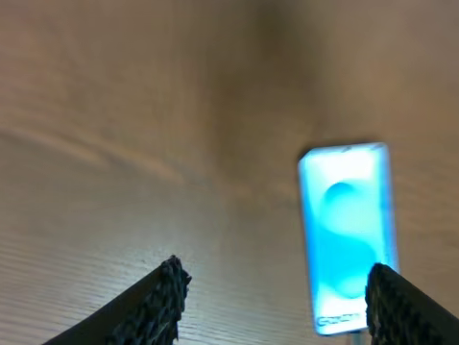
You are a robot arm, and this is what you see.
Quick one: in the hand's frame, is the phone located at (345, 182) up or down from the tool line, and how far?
down 2.2 inches
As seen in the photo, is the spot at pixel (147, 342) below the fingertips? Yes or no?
yes
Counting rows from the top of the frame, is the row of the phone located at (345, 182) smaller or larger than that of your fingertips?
smaller
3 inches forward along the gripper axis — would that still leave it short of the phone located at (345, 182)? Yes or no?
yes
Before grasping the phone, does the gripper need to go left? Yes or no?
no
